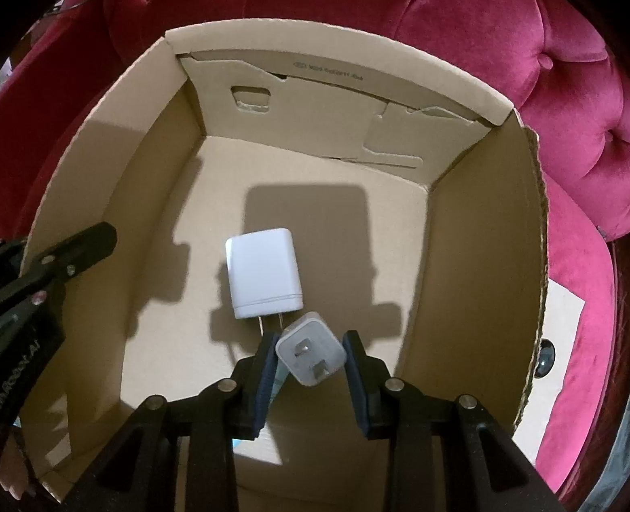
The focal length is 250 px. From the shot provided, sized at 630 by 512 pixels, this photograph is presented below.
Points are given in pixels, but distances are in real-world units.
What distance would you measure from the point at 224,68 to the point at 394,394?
19.3cm

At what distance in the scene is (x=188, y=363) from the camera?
149 mm

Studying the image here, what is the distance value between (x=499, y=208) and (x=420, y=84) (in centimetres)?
7.7

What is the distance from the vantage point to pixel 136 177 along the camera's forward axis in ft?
0.40

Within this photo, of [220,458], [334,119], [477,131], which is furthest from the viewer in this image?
[334,119]

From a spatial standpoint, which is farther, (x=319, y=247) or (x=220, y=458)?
(x=319, y=247)

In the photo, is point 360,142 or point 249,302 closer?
point 249,302

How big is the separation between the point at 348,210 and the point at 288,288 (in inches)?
3.11

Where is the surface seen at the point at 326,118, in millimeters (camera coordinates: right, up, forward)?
(8, 94, 152)

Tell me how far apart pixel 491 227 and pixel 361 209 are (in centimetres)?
9.9

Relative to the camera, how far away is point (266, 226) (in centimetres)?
17.6

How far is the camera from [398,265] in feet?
0.58

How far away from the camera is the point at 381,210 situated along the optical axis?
18.6cm

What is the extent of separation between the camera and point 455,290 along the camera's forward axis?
0.13m

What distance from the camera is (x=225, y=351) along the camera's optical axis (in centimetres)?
15.4

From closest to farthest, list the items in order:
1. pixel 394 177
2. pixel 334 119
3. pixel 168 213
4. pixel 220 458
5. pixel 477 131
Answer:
1. pixel 220 458
2. pixel 477 131
3. pixel 334 119
4. pixel 168 213
5. pixel 394 177

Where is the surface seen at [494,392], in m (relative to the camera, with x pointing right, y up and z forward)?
(0.074, -0.054, 0.070)

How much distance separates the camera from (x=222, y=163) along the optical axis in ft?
0.61

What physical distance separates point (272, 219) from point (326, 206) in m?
0.04

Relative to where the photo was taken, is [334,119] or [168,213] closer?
[334,119]

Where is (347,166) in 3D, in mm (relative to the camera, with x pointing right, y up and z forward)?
(26, 73, 193)

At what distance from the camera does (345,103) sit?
0.14 m

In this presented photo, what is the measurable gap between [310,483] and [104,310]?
0.20m
